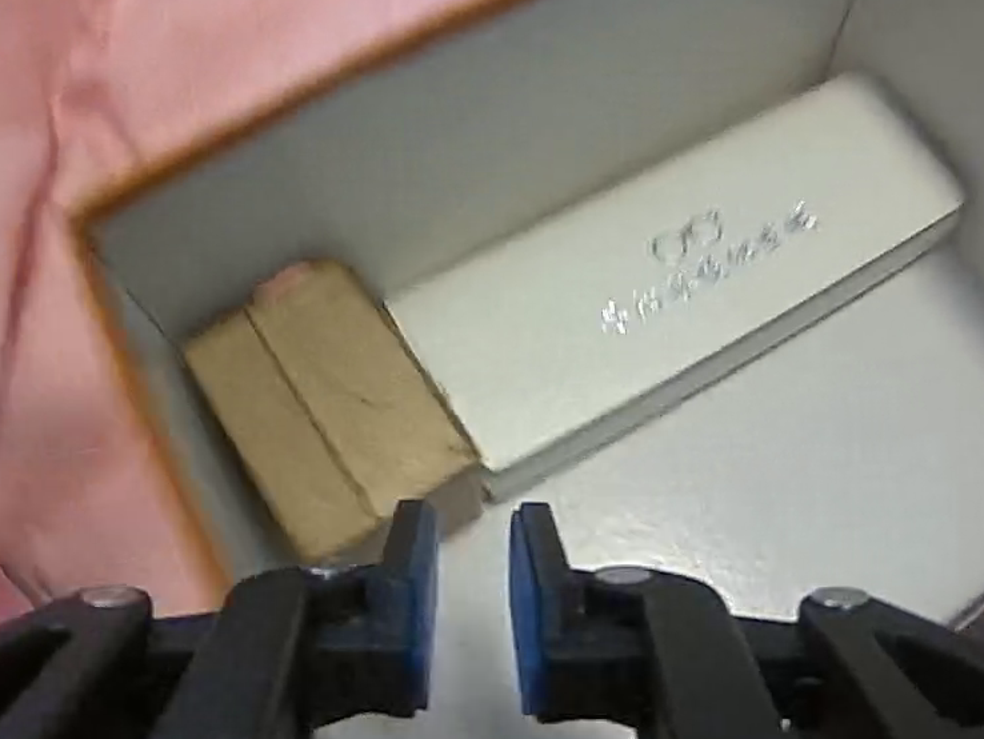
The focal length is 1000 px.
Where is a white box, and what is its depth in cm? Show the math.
Position in the image: (626, 302)
Endpoints: (635, 178), (738, 365)
Apparent size = √((738 − 635)² + (365 − 178)²) = 213 px
Actual size ≈ 6.1 cm
Depth = focal length × actual size ÷ apparent size = 1000 × 6.1 ÷ 213 = 28.6 cm
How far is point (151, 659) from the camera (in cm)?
8.3
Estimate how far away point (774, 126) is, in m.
0.286
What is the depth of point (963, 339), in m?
0.280
